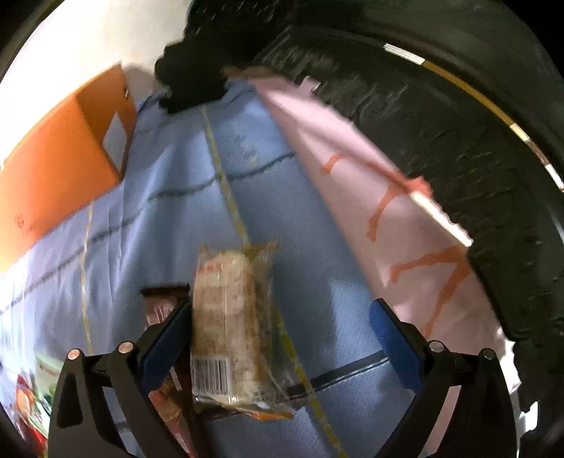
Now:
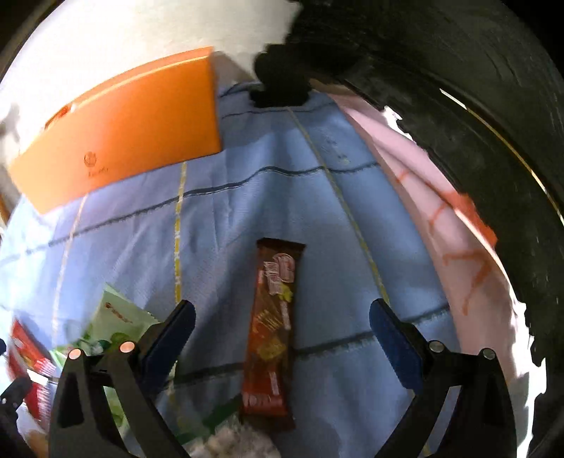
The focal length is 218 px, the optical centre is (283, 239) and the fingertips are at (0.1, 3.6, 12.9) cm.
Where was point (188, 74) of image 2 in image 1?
[69, 117]
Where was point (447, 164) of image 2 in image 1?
[379, 135]
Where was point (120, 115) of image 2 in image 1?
[30, 172]
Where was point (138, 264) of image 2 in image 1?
[63, 323]
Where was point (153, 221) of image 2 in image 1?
[68, 276]
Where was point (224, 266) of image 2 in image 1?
[116, 322]
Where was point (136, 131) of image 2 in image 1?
[42, 186]
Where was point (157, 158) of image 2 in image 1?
[65, 207]
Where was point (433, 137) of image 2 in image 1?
[360, 106]
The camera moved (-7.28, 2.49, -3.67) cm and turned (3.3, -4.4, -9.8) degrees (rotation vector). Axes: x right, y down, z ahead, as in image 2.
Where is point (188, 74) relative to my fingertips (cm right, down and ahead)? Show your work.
Same point in image 1: (69, 117)
Lens distortion: too large to triangulate
Estimated depth ≈ 14.5 cm
Right of the camera ≈ -8.9 cm
Down from the camera ≈ -15.4 cm
From the fingertips = (right, down, depth) − fingertips = (-8.9, -15.4, 14.5) − (0.1, 3.6, 12.9) = (-9.0, -19.0, 1.6) cm
Would closing now pinch that exact spot? no
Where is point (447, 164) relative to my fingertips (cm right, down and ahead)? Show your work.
Same point in image 1: (379, 135)
Lens distortion: too large to triangulate
Estimated depth ≈ 15.4 cm
Right of the camera ≈ 15.6 cm
Down from the camera ≈ -7.1 cm
From the fingertips = (right, down, depth) − fingertips = (15.6, -7.1, 15.4) − (0.1, 3.6, 12.9) = (15.5, -10.7, 2.5) cm
Would closing now pinch that exact spot? no
